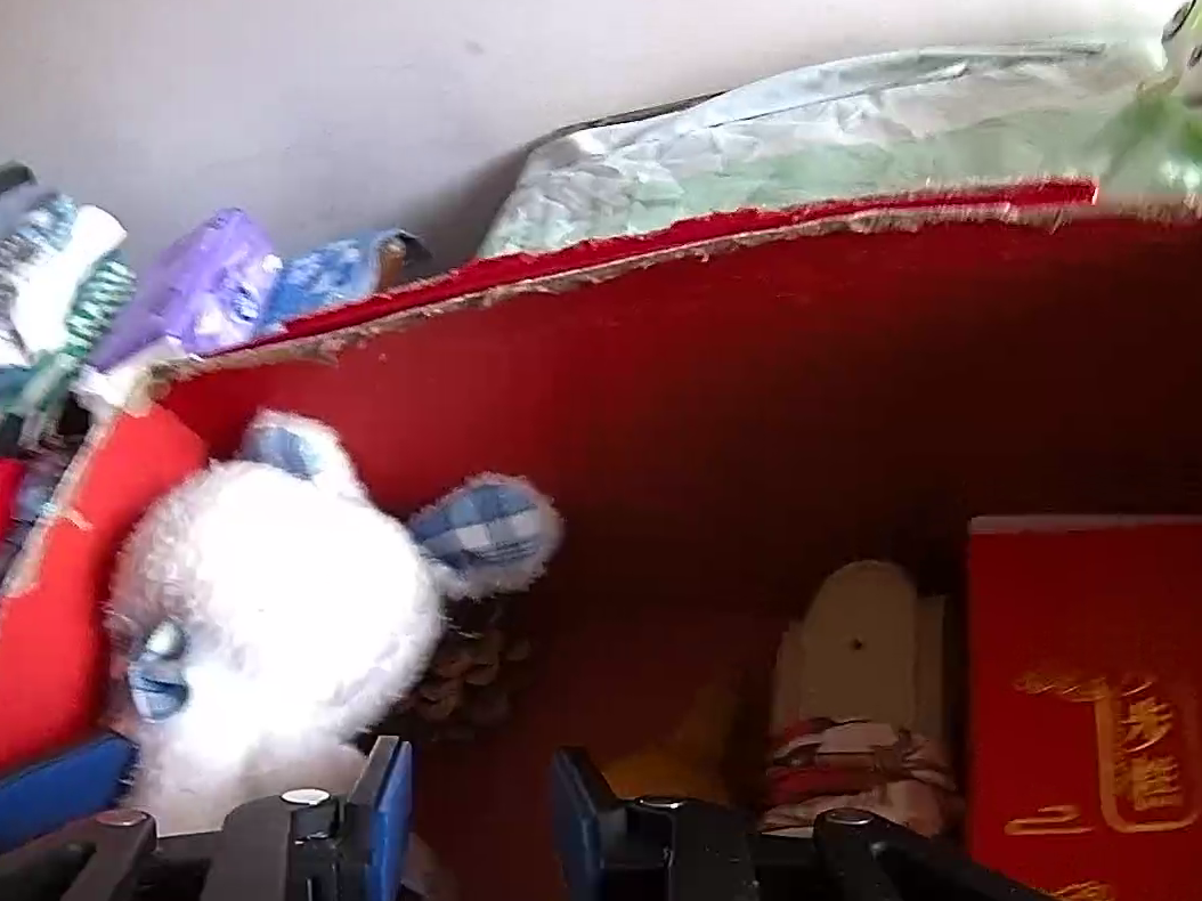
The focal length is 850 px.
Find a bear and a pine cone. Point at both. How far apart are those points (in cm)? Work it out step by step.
Bear: at (274, 610), depth ≈ 17.2 cm
Pine cone: at (479, 679), depth ≈ 23.5 cm
Offset in the image plane ≈ 4.8 cm
Depth offset = 23.5 - 17.2 = 6.3 cm
Total distance = sqrt(offset in the image plane^2 + depth offset^2) = sqrt(4.8^2 + 6.3^2) = 7.9 cm
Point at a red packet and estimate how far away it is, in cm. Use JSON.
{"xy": [1118, 713], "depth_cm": 13.5}
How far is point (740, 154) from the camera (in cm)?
40.5
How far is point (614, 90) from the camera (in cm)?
50.1
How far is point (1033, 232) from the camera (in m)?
0.120
